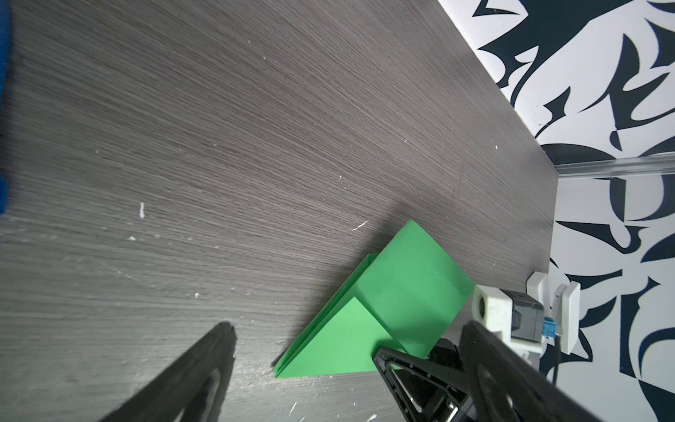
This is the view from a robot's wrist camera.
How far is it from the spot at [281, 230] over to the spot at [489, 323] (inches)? About 7.7 inches.
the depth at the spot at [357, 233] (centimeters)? That's 26.3 centimeters.
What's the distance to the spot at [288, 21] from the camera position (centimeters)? It's 21.5 centimeters away.
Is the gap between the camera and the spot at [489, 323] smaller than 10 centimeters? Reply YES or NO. NO
